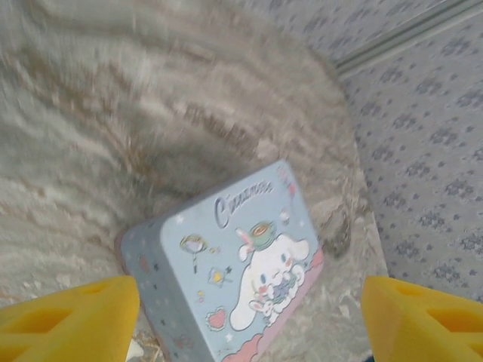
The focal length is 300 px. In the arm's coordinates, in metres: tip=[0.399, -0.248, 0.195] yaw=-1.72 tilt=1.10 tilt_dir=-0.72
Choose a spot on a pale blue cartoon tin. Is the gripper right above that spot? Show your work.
Pale blue cartoon tin: at (223, 267)
Spot straight below the gripper: (66, 298)
Gap right in the image ≈ 0.079 m
Gap up in the image ≈ 0.023 m
Image right, in the arm's axes = (cos(yaw), sin(yaw)) = (cos(-1.72), sin(-1.72)) = (-0.149, -0.989)
Image up, in the arm's axes = (-sin(yaw), cos(yaw)) = (0.989, -0.149)
Move = gap right * image right + gap up * image up = 0.079 * (-0.149, -0.989) + 0.023 * (0.989, -0.149) = (0.011, -0.082) m
Goal = tip + move = (0.399, -0.248) + (0.011, -0.082) = (0.410, -0.330) m
Length of the move = sqrt(0.011^2 + (-0.082)^2) = 0.083 m
Lined up (within 0.02 m)? 0.083 >= 0.02, so no
